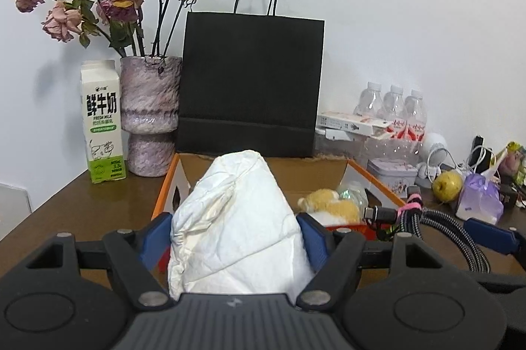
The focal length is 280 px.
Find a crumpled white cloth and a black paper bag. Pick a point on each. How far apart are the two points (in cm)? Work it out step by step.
Crumpled white cloth: pixel (236, 225), depth ~ 13.2 cm
Black paper bag: pixel (249, 87), depth ~ 48.6 cm
Offset across the image ~ 15.0 cm
Depth offset = 48.6 - 13.2 = 35.4 cm
Straight-line distance = sqrt(offset across the image**2 + depth offset**2) = sqrt(15.0**2 + 35.4**2) = 38.4 cm
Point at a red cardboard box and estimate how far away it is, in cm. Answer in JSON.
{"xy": [378, 188], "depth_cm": 39.8}
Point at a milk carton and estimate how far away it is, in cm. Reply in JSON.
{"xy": [102, 121], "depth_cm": 47.0}
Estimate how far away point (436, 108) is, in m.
0.576
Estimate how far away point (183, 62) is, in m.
0.480
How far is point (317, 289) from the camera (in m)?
0.063
